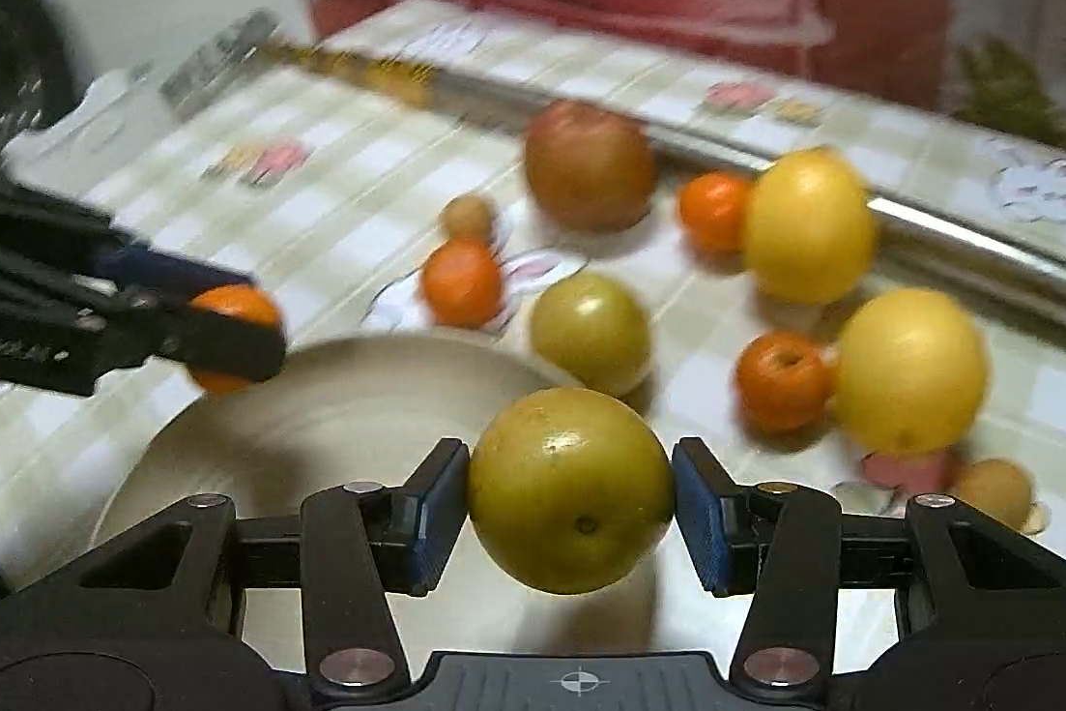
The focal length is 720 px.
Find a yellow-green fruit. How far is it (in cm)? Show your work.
Location: (810, 232)
Opposite edges: (810, 149), (810, 303)
Span in the image = 303 - 149 = 154 px
True span ~ 6.3 cm
Depth = focal length * true span / span in the image = 720 * 6.3 / 154 = 29.5 cm
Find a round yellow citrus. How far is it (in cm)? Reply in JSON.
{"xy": [912, 368], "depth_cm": 21.4}
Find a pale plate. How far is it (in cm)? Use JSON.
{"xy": [360, 406], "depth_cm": 27.9}
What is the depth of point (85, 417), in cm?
31.1
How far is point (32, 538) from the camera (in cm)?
25.1
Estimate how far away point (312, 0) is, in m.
0.954
